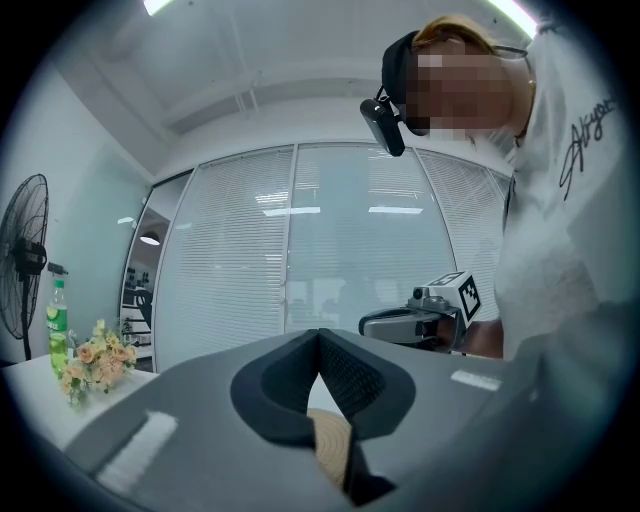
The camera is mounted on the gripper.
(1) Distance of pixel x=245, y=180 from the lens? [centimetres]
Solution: Its depth is about 110.1 cm.
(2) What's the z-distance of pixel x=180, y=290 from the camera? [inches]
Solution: Maybe 33.2 in.
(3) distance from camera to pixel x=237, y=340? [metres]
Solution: Its depth is about 0.737 m.
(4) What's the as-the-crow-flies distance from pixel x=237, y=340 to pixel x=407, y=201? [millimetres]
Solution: Roughly 1410 mm.
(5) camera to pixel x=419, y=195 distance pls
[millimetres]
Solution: Close to 952 mm.
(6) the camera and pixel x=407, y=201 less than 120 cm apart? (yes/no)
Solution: yes
